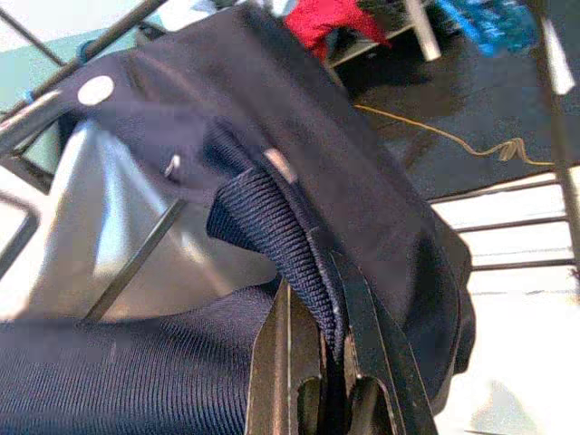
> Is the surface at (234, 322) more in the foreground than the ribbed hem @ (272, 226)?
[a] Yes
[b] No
b
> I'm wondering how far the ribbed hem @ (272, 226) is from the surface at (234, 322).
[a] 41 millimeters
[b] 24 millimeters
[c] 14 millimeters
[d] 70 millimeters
a
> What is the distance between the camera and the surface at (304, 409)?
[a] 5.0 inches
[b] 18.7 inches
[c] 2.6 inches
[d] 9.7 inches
c
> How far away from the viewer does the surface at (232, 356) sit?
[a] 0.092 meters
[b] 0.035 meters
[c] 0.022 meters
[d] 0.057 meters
a
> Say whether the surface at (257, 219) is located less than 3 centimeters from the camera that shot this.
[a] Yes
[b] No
b
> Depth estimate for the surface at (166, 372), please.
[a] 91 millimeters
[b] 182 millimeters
a
